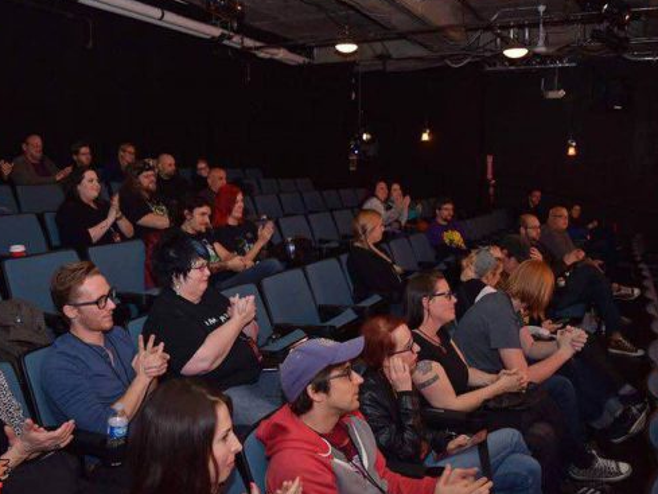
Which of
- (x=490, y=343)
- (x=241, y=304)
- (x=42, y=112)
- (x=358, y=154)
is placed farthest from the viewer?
(x=358, y=154)

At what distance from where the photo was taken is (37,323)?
8.77ft

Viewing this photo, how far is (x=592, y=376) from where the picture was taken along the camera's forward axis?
3.80 meters

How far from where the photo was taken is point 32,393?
7.09ft

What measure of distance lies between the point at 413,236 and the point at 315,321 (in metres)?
2.63

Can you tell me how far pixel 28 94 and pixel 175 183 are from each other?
180cm

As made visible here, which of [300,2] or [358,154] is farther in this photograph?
[358,154]

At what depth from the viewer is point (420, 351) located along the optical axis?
111 inches

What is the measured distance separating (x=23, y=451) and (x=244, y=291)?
5.99 feet

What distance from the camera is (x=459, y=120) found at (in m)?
12.2

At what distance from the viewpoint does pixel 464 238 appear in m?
7.91

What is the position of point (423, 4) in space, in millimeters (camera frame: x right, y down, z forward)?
(1216, -3138, 8083)

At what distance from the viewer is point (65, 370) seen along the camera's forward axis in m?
2.15

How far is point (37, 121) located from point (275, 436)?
601 centimetres

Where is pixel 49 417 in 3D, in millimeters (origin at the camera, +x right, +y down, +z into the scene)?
(-1018, 622, 2195)

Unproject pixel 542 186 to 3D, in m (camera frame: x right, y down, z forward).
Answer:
(4.05, -1.15, 11.92)

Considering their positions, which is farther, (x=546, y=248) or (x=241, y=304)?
(x=546, y=248)

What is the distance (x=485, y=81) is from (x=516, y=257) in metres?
8.25

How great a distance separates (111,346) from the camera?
2.41 m

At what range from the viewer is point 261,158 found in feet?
36.1

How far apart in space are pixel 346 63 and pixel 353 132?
1.38m

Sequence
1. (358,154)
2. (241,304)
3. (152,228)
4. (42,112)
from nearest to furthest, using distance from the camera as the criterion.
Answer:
(241,304)
(152,228)
(42,112)
(358,154)

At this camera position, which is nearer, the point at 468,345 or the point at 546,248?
the point at 468,345
